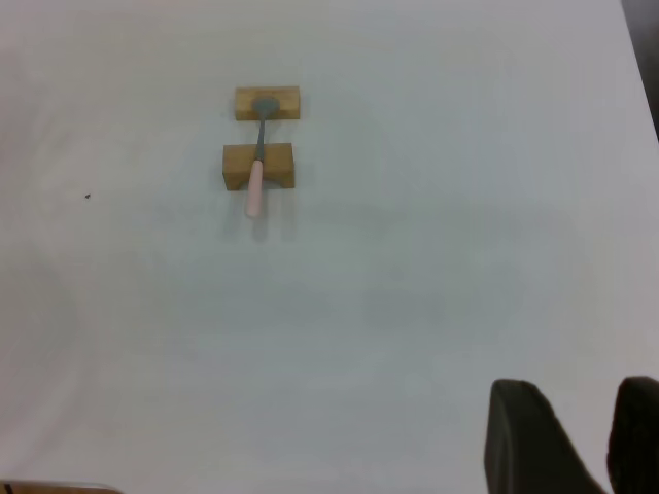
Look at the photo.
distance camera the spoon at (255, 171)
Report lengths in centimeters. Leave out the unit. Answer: 54.4
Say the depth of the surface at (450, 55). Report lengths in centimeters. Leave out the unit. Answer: 65.7
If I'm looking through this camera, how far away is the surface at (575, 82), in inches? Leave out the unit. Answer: 25.2
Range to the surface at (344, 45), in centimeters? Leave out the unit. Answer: 66.4
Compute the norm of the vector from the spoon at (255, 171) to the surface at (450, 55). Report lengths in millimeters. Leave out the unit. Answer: 260
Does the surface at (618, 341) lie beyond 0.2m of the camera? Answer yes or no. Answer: yes
